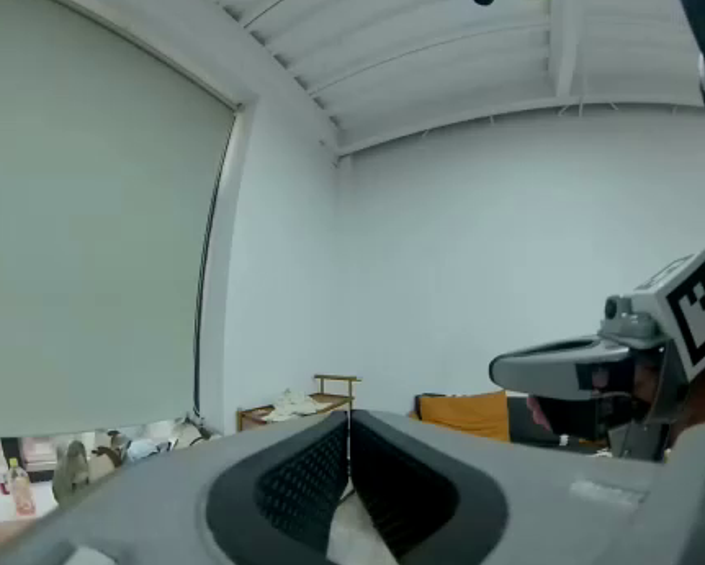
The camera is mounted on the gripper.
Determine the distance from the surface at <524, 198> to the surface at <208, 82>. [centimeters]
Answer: 235.1 cm
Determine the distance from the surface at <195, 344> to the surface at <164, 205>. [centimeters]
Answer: 76.2 cm
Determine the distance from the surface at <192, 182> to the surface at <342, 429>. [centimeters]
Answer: 159.9 cm
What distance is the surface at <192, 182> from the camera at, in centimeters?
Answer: 123.2 cm
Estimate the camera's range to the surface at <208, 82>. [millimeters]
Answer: 1237 mm
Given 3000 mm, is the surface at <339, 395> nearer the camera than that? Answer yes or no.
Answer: Yes
